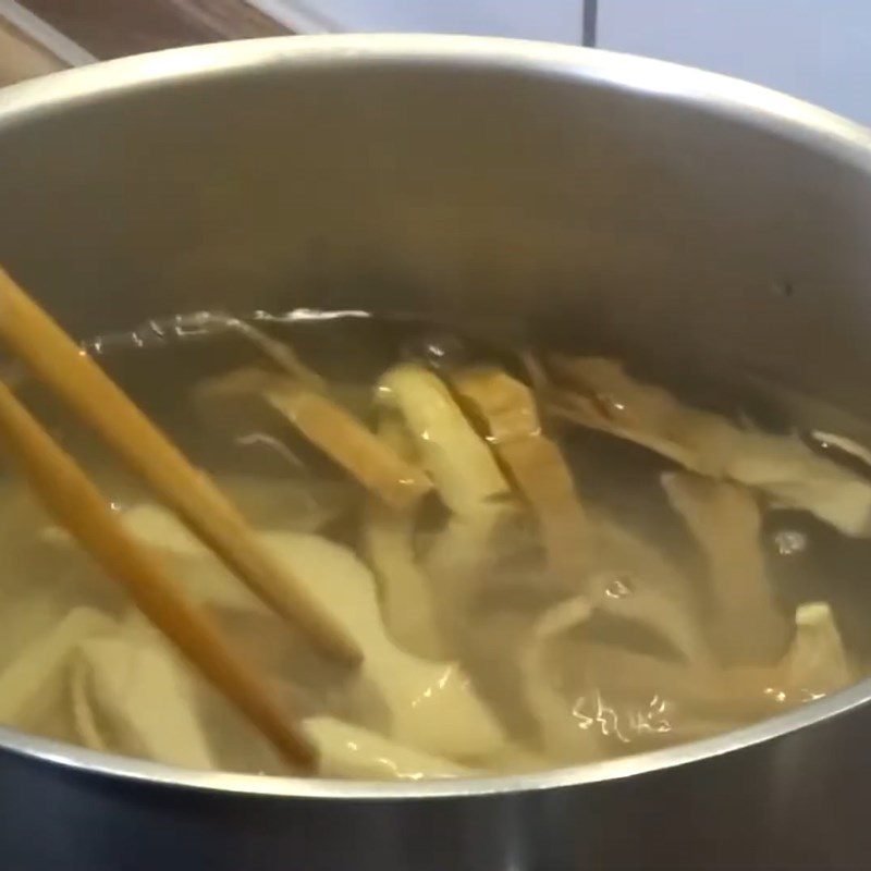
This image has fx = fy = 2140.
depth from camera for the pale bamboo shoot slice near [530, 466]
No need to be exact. Roughly 18 inches from the viewpoint.
